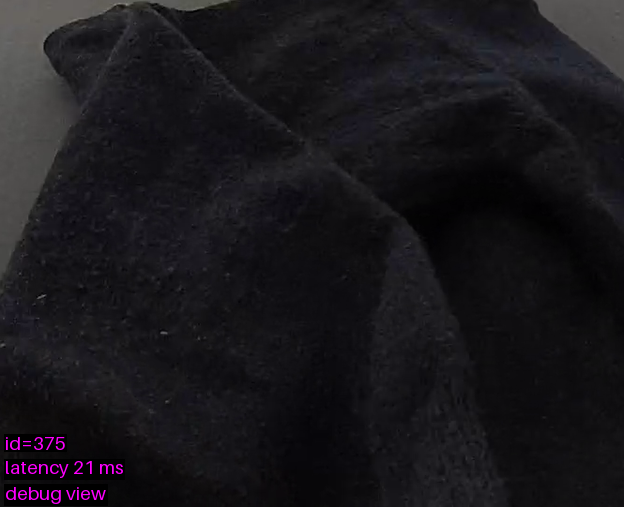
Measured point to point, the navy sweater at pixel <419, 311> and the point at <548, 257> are 6.9 centimeters apart.
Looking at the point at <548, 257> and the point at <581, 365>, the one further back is the point at <548, 257>.
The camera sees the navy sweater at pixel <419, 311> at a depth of 17.0 centimeters.
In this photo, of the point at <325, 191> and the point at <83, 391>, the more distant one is the point at <325, 191>.
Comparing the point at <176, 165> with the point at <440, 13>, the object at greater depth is the point at <440, 13>.
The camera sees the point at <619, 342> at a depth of 18.7 centimeters.
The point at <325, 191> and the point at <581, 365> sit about 8.7 centimeters from each other.
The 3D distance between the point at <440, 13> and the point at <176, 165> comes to 15.7 centimeters.
